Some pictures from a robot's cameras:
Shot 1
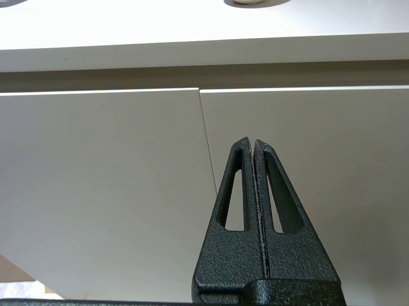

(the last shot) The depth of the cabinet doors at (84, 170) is 38.7cm.
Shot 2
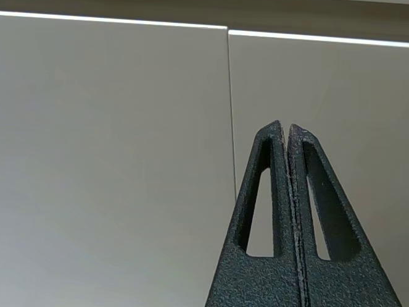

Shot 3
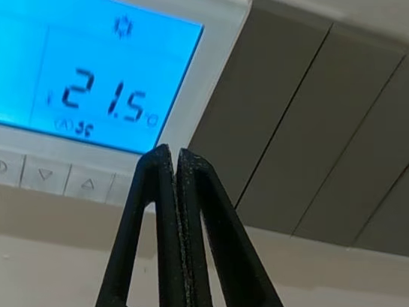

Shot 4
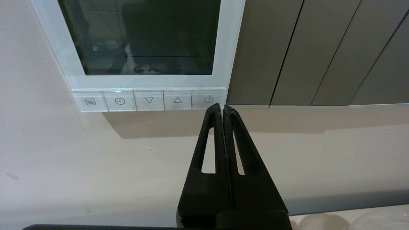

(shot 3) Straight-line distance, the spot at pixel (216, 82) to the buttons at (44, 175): 6.9cm.
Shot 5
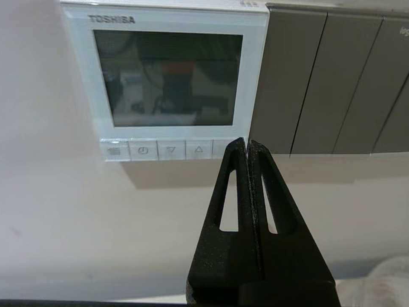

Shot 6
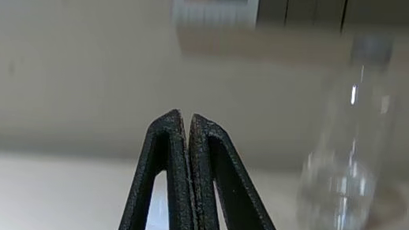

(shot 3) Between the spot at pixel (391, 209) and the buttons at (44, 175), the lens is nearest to the buttons at (44, 175).
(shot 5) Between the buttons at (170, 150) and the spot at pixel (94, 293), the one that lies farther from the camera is the spot at pixel (94, 293).
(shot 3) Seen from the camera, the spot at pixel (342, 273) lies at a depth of 25.4cm.
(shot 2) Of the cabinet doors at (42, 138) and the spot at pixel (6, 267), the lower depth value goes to the cabinet doors at (42, 138).
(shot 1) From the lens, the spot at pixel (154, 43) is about 27.0cm away.
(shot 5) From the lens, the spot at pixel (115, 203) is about 21.9cm away.
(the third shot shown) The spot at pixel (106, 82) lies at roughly 15.4cm from the camera.
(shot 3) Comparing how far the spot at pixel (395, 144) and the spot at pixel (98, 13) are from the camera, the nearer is the spot at pixel (98, 13).
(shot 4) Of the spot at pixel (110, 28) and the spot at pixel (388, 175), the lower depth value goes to the spot at pixel (110, 28).
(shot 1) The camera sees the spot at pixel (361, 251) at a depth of 43.6cm.
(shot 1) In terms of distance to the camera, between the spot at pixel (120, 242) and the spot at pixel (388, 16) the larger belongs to the spot at pixel (120, 242).
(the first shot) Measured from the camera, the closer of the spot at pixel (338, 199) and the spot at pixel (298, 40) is the spot at pixel (298, 40).
